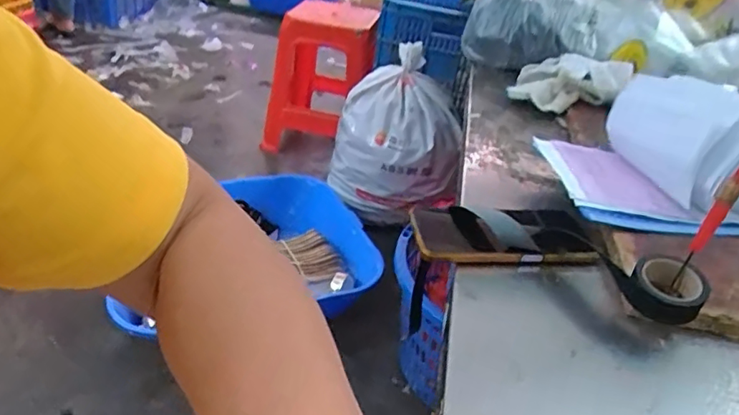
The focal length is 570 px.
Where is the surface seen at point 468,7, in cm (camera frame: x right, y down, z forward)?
(27.0, -54.5, 154.4)

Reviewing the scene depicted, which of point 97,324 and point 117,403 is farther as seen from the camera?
point 97,324

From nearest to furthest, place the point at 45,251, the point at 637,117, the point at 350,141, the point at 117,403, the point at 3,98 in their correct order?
the point at 3,98, the point at 45,251, the point at 637,117, the point at 117,403, the point at 350,141

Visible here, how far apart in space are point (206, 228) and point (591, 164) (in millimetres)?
500

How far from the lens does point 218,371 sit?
217 millimetres

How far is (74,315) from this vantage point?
1311 millimetres

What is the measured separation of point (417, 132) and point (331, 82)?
3.396ft

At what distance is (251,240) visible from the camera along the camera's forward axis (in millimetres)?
253

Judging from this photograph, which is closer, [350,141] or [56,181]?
[56,181]

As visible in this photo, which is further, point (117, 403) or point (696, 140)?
point (117, 403)

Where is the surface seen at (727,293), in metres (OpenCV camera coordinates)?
(0.290, 0.070, 0.460)

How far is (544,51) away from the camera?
88.0 centimetres

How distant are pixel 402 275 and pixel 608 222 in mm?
659

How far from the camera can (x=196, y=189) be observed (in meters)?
0.264

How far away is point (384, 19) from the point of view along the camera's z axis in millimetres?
1767

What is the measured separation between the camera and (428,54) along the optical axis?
176.4 cm

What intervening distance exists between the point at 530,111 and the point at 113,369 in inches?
40.94

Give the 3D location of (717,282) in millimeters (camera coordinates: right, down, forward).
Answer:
(290, 62, 471)

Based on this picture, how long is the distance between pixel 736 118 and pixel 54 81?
551 millimetres

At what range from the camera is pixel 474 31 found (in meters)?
0.908

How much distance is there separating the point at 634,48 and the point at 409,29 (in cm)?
99.0

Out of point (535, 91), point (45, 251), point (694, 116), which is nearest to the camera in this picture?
point (45, 251)

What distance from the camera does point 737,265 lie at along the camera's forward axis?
50.4 cm
